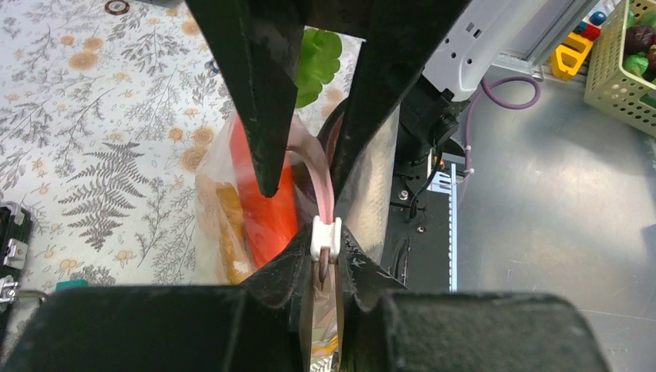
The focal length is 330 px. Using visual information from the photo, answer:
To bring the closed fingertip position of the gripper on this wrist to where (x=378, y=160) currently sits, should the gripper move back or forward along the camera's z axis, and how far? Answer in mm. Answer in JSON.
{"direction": "forward", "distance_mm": 75}

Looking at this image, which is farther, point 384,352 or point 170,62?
point 170,62

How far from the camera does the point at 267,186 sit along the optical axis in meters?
0.146

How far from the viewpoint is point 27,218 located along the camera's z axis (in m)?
0.379

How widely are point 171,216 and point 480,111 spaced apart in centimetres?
52.8

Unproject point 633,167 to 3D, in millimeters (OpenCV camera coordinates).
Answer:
(533, -38, 576)

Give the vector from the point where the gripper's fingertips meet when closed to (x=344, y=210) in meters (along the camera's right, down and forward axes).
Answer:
(0.012, -0.005, 0.066)

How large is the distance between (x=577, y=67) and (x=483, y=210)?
1.357 feet

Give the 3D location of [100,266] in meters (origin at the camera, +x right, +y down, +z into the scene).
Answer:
(-0.268, 0.089, 0.385)

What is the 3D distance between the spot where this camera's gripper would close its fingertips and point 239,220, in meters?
0.079

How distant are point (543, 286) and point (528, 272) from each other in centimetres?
2.5

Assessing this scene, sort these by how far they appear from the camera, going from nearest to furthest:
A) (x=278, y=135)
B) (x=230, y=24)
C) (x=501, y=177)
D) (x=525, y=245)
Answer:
(x=230, y=24) → (x=278, y=135) → (x=525, y=245) → (x=501, y=177)

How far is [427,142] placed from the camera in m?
0.418

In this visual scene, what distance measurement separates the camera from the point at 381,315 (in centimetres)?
3.2

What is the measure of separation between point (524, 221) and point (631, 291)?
168 mm

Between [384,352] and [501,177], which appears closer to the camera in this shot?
[384,352]

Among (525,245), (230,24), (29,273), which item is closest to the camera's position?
(230,24)

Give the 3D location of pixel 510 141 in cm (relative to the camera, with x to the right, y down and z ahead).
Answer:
(30.9, -8.2, 56.5)

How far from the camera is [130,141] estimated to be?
46.6 cm

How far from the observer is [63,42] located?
0.534 metres

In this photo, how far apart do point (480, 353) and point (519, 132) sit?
0.644m

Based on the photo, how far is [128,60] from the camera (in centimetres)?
53.5

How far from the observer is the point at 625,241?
0.502 metres

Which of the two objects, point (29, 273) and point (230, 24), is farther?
point (29, 273)

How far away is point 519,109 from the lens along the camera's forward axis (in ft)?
1.984

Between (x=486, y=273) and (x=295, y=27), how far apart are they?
431 millimetres

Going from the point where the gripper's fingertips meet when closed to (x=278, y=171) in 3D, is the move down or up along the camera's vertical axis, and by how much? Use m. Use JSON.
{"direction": "up", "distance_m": 0.027}
